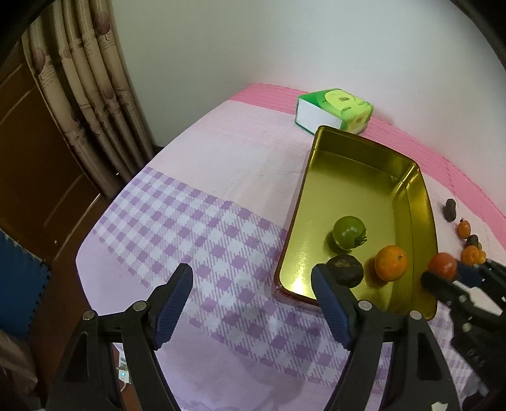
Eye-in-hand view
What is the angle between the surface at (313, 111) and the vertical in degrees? about 3°
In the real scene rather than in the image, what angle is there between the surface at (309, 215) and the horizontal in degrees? about 2°
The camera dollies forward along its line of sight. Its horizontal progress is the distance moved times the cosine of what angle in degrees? about 55°
